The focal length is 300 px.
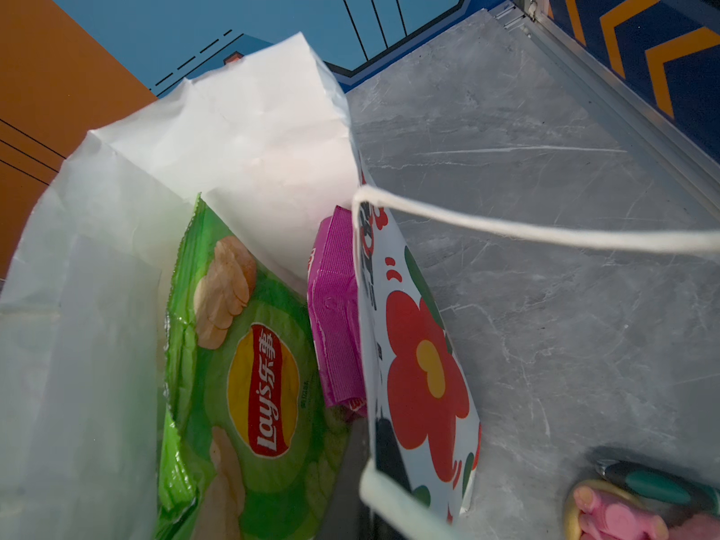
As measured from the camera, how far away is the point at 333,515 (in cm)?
6.3

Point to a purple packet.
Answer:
[337, 317]

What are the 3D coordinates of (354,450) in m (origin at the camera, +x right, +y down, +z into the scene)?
(-0.001, 0.044, 0.081)

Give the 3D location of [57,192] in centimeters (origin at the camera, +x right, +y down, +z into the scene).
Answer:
(-13.1, -3.2, 13.6)

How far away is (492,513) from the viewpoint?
9.68 inches

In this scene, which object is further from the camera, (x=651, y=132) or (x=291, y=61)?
(x=651, y=132)

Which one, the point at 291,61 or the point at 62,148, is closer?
the point at 291,61

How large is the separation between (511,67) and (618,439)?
420 millimetres

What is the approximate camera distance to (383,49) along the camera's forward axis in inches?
19.87

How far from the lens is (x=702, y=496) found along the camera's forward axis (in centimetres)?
18.9

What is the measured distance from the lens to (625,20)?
34.1 cm

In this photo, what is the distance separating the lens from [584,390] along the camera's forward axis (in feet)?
0.814

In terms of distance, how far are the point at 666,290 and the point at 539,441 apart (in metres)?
0.162

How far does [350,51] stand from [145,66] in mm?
311

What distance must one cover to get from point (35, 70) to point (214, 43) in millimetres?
240

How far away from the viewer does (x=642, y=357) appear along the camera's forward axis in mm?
240

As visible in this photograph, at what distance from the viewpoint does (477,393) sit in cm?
28.0

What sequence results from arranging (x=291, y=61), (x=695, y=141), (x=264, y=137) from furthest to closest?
(x=695, y=141)
(x=264, y=137)
(x=291, y=61)
